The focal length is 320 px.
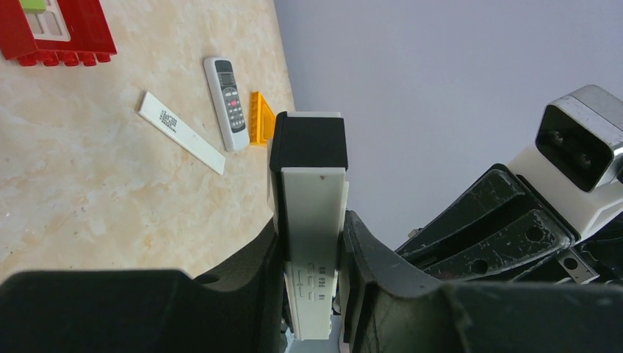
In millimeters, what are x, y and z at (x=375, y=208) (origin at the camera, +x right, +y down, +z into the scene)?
(161, 87, 867)

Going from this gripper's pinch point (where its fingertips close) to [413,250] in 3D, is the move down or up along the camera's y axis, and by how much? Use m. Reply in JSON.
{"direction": "down", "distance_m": 0.026}

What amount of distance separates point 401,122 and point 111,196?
25.60 inches

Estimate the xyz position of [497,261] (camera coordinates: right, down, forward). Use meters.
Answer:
(0.099, 0.046, 0.172)

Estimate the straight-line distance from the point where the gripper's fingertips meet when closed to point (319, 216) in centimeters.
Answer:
4.3

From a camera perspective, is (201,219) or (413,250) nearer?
(413,250)

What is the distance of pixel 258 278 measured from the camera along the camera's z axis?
0.078 meters

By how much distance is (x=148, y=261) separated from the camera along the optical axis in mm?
314

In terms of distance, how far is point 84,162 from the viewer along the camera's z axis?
26.2 centimetres

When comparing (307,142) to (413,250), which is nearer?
(307,142)

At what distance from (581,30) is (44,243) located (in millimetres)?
902

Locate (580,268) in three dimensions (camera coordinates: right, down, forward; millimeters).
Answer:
(139, 48, 165)

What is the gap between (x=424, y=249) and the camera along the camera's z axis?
191 millimetres

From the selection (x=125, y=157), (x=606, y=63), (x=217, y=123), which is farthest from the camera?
(x=606, y=63)

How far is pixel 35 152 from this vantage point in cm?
22.8

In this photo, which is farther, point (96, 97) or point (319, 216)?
point (96, 97)

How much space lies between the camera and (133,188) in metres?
0.306

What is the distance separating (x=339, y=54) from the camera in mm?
766

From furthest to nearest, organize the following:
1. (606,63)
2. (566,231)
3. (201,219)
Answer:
(606,63)
(201,219)
(566,231)

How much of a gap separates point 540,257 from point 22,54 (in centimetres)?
34.1

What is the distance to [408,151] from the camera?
796 mm

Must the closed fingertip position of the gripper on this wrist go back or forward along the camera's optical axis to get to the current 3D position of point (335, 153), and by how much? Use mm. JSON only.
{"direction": "back", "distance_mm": 54}

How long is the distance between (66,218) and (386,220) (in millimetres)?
741

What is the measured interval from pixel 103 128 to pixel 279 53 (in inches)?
19.71

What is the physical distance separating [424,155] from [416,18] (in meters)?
0.314

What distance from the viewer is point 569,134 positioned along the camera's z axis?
164 mm

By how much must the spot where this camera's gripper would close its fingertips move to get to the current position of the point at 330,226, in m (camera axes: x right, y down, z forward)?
(0.005, -0.002, -0.039)
